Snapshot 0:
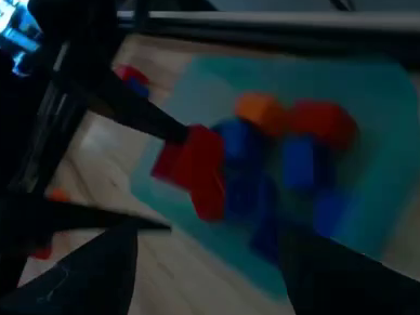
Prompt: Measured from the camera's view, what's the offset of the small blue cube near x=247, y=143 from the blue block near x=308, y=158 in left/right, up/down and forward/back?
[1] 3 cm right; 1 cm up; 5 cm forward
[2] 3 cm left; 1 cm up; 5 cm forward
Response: 2

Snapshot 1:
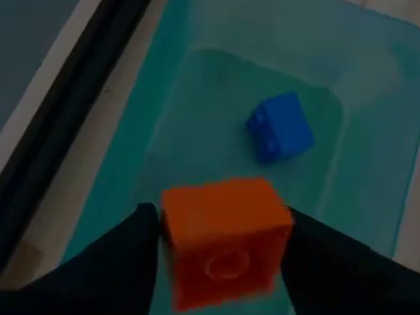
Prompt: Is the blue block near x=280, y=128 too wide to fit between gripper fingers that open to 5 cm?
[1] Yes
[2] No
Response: 2

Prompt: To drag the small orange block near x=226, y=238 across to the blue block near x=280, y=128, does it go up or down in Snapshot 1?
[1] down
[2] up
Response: 2

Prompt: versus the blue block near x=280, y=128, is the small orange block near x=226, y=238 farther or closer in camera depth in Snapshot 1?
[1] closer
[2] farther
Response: 1

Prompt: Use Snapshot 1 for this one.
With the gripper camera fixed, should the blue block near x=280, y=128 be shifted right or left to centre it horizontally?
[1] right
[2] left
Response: 2

